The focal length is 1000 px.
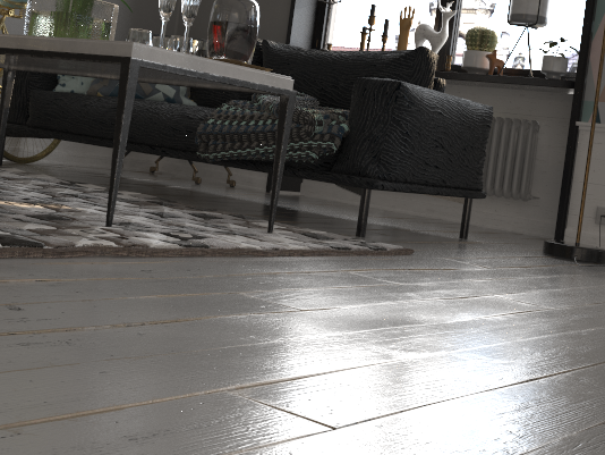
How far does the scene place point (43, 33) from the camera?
317 centimetres

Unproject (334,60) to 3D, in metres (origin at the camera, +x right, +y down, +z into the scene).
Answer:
(0.14, -0.74, 4.41)

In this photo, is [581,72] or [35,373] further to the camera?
[581,72]

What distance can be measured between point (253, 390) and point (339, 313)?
0.69 metres

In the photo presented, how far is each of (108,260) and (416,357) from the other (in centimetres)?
83

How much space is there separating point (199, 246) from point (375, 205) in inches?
138

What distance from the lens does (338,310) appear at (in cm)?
194

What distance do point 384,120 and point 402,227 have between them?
0.93 meters

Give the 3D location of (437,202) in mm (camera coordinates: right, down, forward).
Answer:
(753, -144, 5671)

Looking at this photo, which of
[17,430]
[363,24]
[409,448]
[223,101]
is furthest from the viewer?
[363,24]

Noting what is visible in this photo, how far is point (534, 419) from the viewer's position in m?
1.29

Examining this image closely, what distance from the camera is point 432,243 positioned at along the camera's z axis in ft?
12.7

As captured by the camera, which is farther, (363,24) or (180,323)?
(363,24)

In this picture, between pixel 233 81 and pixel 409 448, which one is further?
pixel 233 81

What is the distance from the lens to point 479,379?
58.2 inches

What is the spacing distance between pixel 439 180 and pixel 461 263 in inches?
31.7

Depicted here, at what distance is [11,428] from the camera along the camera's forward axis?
939 mm

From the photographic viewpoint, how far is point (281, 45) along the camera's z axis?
185 inches

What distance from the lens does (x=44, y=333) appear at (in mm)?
1366

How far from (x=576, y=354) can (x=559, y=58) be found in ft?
11.1

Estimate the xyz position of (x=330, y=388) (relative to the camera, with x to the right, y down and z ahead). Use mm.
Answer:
(34, 201, 1291)

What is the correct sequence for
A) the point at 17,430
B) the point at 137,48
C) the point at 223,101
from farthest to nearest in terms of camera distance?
the point at 223,101, the point at 137,48, the point at 17,430

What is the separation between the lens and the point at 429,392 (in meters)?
1.35
